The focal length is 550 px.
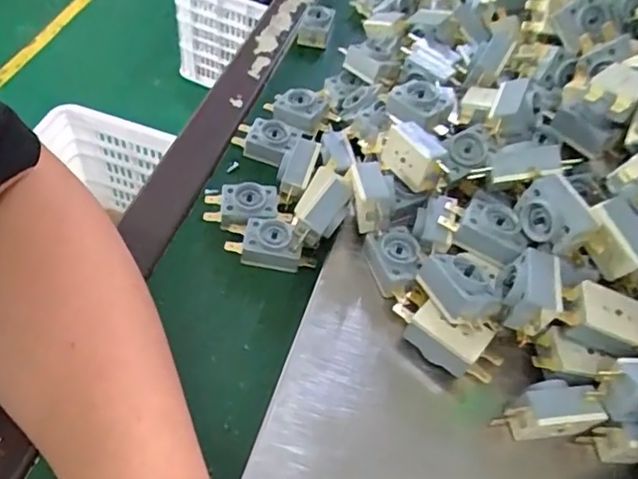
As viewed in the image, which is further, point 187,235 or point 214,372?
point 187,235

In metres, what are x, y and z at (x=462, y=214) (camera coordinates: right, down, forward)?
(0.085, -0.015, 0.339)

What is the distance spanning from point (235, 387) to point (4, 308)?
0.420 feet

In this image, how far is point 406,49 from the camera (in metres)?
0.441

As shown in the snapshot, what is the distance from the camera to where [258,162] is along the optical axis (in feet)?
1.338

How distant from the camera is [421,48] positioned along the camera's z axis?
1.426ft

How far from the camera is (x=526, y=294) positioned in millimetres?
287

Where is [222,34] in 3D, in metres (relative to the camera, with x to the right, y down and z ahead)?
(-0.261, -0.550, 1.458)

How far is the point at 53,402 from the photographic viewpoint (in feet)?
0.756

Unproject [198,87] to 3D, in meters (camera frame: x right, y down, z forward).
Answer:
(-0.373, -0.468, 1.665)

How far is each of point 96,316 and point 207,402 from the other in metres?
0.088

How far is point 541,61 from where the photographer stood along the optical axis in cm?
40.3

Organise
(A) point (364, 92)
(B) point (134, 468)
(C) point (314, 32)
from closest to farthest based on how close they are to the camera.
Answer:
(B) point (134, 468) → (A) point (364, 92) → (C) point (314, 32)

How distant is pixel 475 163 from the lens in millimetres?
352

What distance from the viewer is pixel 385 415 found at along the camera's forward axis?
0.943 feet

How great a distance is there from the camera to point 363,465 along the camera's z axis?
0.887 feet

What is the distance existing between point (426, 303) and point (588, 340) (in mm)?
82

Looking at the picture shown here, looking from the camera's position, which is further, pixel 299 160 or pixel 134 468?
pixel 299 160

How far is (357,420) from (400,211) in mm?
134

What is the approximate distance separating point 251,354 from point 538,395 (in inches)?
5.95

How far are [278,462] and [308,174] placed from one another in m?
0.188

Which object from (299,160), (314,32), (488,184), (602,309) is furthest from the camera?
(314,32)

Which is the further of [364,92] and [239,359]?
[364,92]
